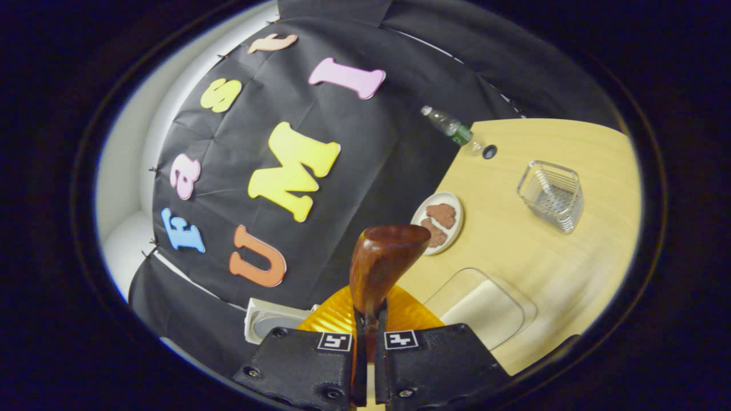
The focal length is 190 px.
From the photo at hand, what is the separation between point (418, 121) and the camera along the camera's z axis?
0.613 meters

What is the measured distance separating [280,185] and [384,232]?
0.684m

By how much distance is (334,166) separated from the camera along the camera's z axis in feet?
2.147

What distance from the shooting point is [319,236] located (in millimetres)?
711

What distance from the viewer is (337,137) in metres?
0.625

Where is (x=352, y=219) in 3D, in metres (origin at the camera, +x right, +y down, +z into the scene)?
(-0.054, 0.043, 0.702)

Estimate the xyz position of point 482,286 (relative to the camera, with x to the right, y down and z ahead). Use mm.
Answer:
(231, 175, 282)

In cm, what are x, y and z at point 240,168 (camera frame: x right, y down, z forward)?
(-52.8, -19.4, 61.3)

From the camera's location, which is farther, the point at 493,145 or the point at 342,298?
the point at 493,145

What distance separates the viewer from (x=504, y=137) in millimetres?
380

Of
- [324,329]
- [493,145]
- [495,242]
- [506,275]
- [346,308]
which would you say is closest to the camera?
[324,329]

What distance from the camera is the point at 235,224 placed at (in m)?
0.663

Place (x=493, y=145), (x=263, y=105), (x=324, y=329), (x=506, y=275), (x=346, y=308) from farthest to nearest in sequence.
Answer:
1. (x=263, y=105)
2. (x=493, y=145)
3. (x=506, y=275)
4. (x=346, y=308)
5. (x=324, y=329)

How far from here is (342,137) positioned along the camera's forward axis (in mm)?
625

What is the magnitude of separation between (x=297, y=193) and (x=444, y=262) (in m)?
0.576

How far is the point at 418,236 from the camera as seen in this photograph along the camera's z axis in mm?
74

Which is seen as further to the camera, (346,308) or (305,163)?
(305,163)

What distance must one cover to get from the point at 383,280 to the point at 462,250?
15.51 inches

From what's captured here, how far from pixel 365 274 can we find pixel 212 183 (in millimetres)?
889

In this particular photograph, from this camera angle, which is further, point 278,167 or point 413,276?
point 278,167

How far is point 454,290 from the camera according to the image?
1.129 ft

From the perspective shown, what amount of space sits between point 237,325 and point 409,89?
1545 millimetres

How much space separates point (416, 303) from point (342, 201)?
1.989 ft
